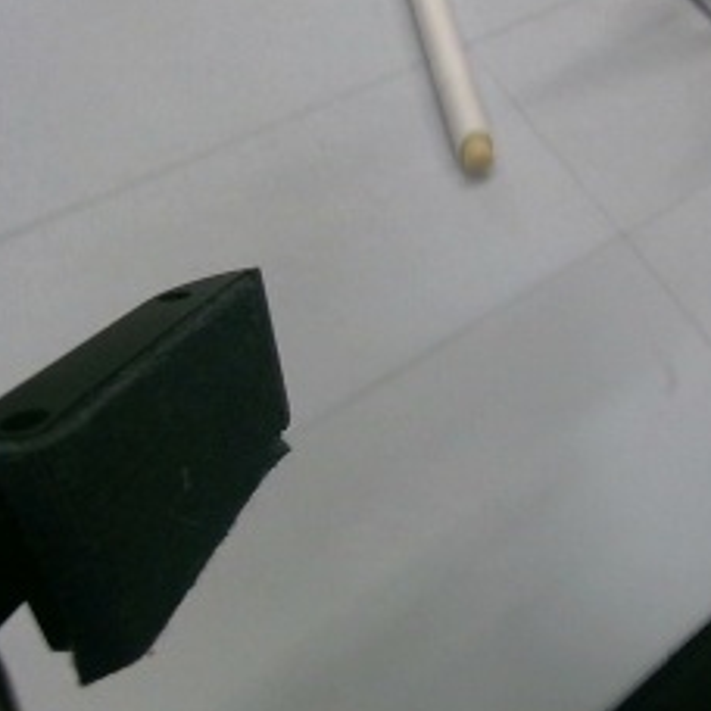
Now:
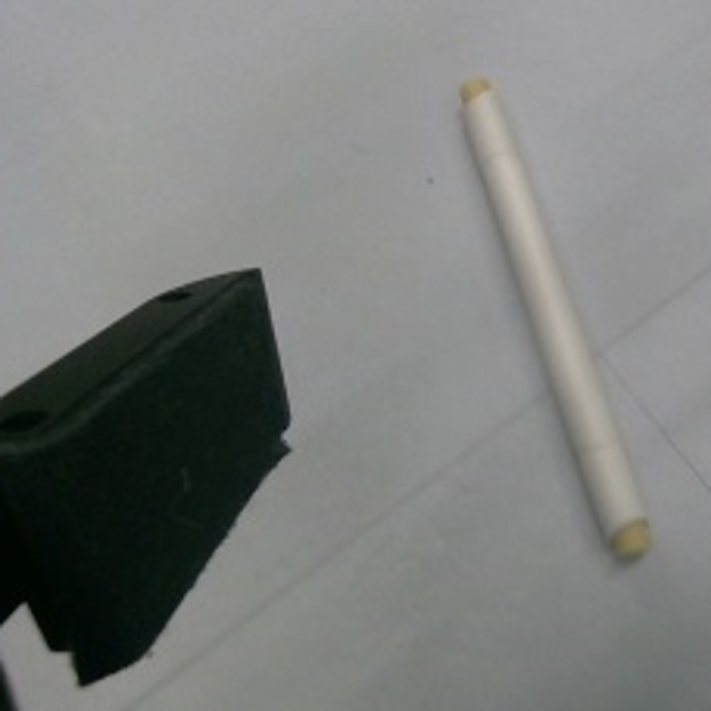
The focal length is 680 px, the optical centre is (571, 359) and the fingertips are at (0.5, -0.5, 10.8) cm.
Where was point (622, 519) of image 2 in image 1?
[468, 128]
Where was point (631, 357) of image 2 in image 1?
[492, 51]
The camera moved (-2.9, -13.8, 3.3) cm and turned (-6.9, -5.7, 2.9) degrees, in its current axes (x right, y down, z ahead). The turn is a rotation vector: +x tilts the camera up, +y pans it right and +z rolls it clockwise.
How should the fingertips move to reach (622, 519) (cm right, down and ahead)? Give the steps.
Match in image 1: (468, 128)
Lens distortion: small
With the camera's turn undone = (468, 128) rotated by (6.9, 5.7, -2.9) degrees = (519, 40)
Disparity in y = 40 - 519 = -479 px
Pixels from centre = 40 - 359 = -319 px
Depth = (focal length * move down - pixels from centre * move ahead) / disparity = (680 * (-13.8) - (-319) * 3.3) / (-479) = (-9384 - (-1052.7)) / (-479) = -8331.3 / (-479) = 17.4 cm
Right of the camera = (x - centre x) * depth / focal length = (622 - 571) * 17.4 / 680 = 1.3 cm
Down from the camera = (y - centre y) * depth / focal length = (519 - 359) * 17.4 / 680 = 4.1 cm
Offset = (right, down, depth) - fingertips = (1.3, 4.1, 17.4) - (0.5, -0.5, 10.8) = (0.8, 4.6, 6.6) cm
Between the fingers? no
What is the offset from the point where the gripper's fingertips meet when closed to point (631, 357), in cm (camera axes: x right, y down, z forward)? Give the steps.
Match in image 1: (492, 51)
Lens distortion: small
With the camera's turn undone = (492, 51) rotated by (6.9, 5.7, -2.9) degrees = (539, -48)
Disparity in y = -48 - 357 = -405 px
Pixels from centre = -48 - 359 = -407 px
Depth = (focal length * move down - pixels from centre * move ahead) / disparity = (680 * (-13.8) - (-407) * 3.3) / (-405) = (-9384 - (-1343.1)) / (-405) = -8040.9 / (-405) = 19.9 cm
Right of the camera = (x - centre x) * depth / focal length = (631 - 571) * 19.9 / 680 = 1.8 cm
Down from the camera = (y - centre y) * depth / focal length = (357 - 359) * 19.9 / 680 = -0.1 cm
Offset = (right, down, depth) - fingertips = (1.8, -0.1, 19.9) - (0.5, -0.5, 10.8) = (1.3, 0.4, 9.1) cm
Between the fingers? no
